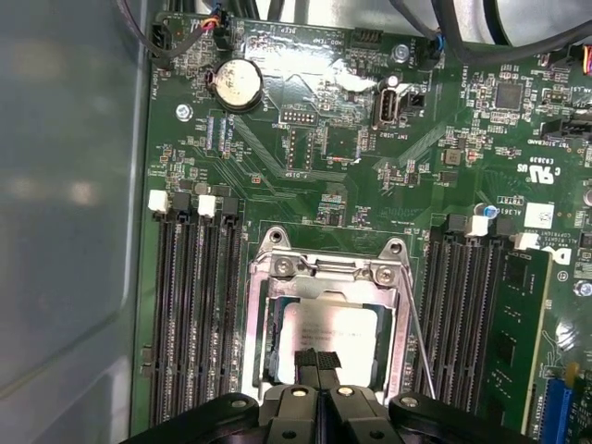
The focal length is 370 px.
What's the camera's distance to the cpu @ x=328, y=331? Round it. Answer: Approx. 17 centimetres
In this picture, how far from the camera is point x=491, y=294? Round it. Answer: Approx. 17 centimetres
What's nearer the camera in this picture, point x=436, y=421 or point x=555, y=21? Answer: Point x=436, y=421
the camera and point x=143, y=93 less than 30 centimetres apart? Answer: Yep
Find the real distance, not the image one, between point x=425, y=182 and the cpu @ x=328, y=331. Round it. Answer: Approx. 8 centimetres
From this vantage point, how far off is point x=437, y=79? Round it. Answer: Approx. 17 centimetres
